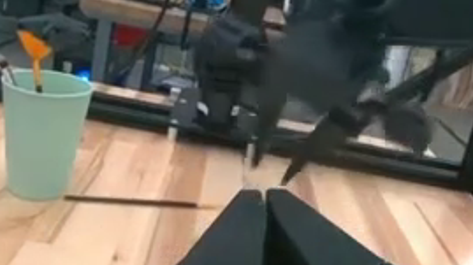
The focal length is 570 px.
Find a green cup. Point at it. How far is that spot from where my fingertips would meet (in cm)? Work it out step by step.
Where the fingertips would meet: at (272, 213), depth ≈ 11.0 cm
Green cup: at (46, 116), depth ≈ 49.4 cm
Ahead = object depth − fingertip depth = 49.4 − 11.0 = 38.4 cm
Right of the fingertips ≈ -16.0 cm
Down from the fingertips ≈ -1.7 cm
Total distance = √(ahead² + right² + down²) = √(38.4² + (-16.0)² + (-1.7)²) = 41.6 cm
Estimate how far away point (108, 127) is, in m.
0.744
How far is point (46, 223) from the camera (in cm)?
49.0
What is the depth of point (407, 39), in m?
0.314
